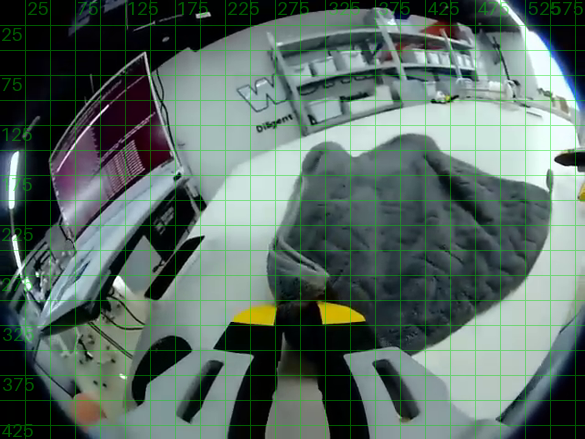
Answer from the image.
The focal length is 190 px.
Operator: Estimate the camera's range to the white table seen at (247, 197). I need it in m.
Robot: I'd say 0.451 metres.
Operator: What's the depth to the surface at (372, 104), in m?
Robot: Close to 2.075 metres.
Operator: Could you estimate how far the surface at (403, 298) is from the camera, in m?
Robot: About 0.102 metres from the camera.
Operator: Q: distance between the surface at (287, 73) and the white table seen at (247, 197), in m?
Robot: I'd say 1.907 metres.
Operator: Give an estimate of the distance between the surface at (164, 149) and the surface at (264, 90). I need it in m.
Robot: Somewhere around 2.609 metres.
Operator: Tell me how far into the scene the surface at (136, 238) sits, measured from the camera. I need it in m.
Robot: Roughly 0.112 metres from the viewpoint.
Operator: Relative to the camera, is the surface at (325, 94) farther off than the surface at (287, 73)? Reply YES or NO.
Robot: YES
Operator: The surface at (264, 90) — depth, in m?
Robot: Estimated at 2.217 metres.
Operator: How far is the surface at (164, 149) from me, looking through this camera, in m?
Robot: Maybe 0.218 metres.
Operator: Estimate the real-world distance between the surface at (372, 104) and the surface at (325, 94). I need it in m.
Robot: Straight line: 0.692 metres.
